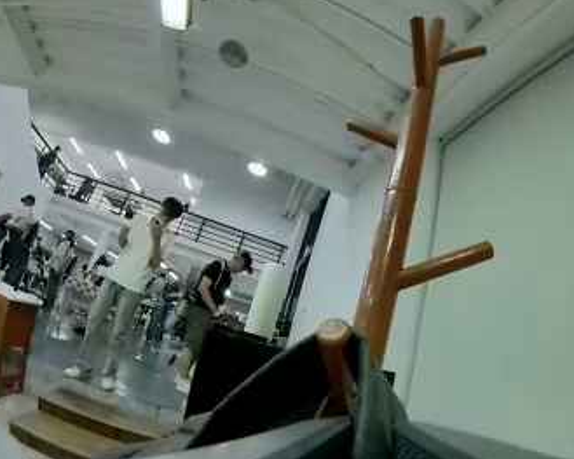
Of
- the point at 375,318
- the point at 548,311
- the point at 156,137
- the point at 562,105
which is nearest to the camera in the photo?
the point at 375,318

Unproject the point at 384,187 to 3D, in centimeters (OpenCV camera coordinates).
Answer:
(68.2, -32.3, 184.2)

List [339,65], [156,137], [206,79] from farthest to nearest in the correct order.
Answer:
[156,137] → [206,79] → [339,65]

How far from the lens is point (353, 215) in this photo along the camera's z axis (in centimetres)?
236.0

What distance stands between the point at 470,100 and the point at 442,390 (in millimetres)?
1600

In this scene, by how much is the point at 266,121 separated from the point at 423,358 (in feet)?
7.804

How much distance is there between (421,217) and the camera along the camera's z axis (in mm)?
1347

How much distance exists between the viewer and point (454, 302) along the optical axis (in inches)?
36.71

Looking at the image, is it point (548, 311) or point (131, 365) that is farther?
point (131, 365)

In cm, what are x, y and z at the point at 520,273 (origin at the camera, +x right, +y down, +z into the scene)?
(78.3, 11.2, 66.1)

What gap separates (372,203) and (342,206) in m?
0.923

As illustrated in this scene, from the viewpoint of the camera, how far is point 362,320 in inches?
7.60

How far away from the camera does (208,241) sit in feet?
22.145

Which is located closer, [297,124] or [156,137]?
[297,124]

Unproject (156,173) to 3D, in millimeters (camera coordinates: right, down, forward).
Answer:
(-3202, -1413, 6698)

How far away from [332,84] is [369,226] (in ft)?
3.666

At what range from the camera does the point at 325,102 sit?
84.47 inches

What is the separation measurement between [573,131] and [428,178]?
34.20 inches

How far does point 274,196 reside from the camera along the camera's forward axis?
6483 mm

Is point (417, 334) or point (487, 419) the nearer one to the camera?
point (487, 419)

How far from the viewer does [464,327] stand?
2.669 ft

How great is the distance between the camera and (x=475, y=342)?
2.389 ft

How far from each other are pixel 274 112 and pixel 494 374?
2505 millimetres
